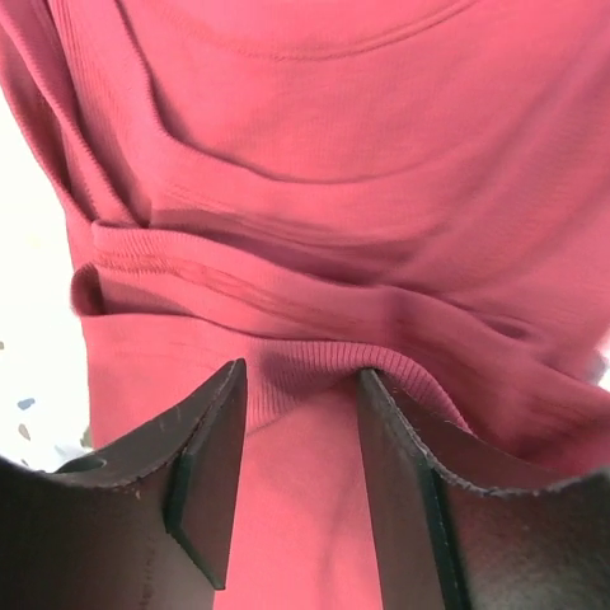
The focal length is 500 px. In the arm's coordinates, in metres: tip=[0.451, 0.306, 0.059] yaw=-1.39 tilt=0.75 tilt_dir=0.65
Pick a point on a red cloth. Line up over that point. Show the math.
Red cloth: at (428, 191)
Where the gripper would land: (313, 362)
Gap right in the image ~ 0.031 m
Gap up in the image ~ 0.052 m
Image right, in the arm's axes = (cos(yaw), sin(yaw)) = (cos(-1.39), sin(-1.39)) = (0.180, -0.984)
Image up, in the arm's axes = (-sin(yaw), cos(yaw)) = (0.984, 0.180)
Move = gap right * image right + gap up * image up = 0.031 * (0.180, -0.984) + 0.052 * (0.984, 0.180) = (0.057, -0.021) m
Target = tip + move = (0.451, 0.306) + (0.057, -0.021) = (0.508, 0.285) m
Length of the move = sqrt(0.057**2 + (-0.021)**2) = 0.061 m
Lined up before the move (within 0.02 m)? 0.061 >= 0.02, so no
